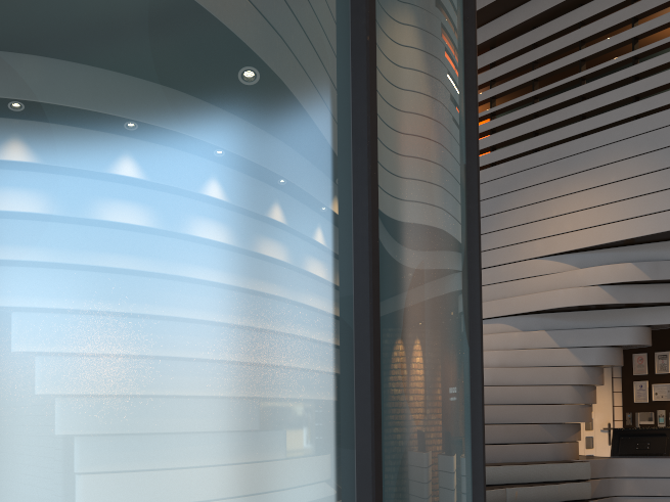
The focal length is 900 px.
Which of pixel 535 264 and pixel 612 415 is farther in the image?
pixel 612 415

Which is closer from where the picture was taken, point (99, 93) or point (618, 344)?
point (99, 93)

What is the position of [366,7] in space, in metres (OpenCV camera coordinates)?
(0.04, -0.31, 1.21)

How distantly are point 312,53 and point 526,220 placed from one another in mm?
8159

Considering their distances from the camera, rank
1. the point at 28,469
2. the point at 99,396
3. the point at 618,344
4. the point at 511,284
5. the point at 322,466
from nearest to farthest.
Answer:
the point at 28,469 → the point at 99,396 → the point at 322,466 → the point at 618,344 → the point at 511,284

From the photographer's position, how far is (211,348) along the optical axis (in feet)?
3.10

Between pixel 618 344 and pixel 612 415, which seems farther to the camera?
pixel 612 415

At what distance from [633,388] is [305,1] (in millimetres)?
10920

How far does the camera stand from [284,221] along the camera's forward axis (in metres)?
1.06

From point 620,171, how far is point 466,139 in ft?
22.4

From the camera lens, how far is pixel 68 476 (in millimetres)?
809

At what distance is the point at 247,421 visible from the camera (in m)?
0.97

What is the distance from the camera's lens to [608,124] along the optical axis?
8.41 meters

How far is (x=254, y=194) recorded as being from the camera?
3.36 feet

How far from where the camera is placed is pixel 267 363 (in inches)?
39.6

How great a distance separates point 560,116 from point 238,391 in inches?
329

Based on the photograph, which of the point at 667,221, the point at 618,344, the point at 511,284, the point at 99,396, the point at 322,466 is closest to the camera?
the point at 99,396

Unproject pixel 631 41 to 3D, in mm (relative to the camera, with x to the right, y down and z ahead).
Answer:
(2669, -1864, 8441)

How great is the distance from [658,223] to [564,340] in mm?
1466

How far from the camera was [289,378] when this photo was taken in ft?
3.38

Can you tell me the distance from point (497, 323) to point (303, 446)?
8.34m

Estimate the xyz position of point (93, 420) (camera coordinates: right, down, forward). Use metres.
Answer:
(-0.23, 0.16, 0.84)

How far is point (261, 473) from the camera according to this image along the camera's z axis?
974 millimetres
